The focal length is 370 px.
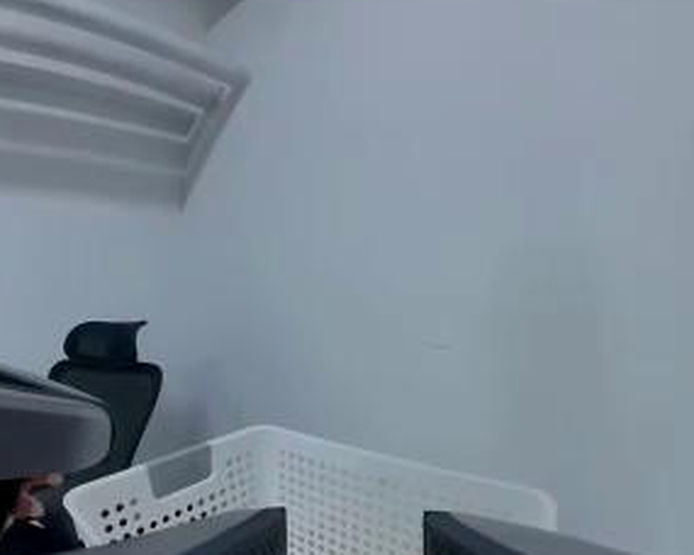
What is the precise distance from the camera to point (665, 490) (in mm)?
557

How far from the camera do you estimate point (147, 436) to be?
1.684 m

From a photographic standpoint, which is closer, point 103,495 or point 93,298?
point 103,495

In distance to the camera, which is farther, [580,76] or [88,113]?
[88,113]

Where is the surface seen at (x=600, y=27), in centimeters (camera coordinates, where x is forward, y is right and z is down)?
(72.0, 59.9, -62.4)

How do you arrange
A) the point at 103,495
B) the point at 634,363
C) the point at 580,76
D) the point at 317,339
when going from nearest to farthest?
the point at 103,495, the point at 634,363, the point at 580,76, the point at 317,339

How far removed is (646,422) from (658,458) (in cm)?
8.8

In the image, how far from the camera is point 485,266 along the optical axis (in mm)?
875

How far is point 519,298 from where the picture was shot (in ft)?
2.676

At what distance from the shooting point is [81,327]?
1.302m

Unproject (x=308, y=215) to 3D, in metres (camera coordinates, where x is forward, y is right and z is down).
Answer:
(1.277, -0.134, -0.215)

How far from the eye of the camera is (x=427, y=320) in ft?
3.160

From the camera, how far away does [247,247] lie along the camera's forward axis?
1485 mm

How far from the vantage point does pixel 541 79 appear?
811mm

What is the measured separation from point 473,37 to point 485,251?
610 mm

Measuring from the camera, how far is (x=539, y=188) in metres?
0.806

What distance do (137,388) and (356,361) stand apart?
782mm

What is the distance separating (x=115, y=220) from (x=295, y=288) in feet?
3.473

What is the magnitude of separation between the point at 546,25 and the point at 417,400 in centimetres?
105.0

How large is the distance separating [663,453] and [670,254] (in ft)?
1.387

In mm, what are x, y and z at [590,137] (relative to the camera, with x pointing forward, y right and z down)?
(738, 546, -332)

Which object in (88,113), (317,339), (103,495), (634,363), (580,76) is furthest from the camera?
(88,113)

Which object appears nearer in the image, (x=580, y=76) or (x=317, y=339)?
(x=580, y=76)
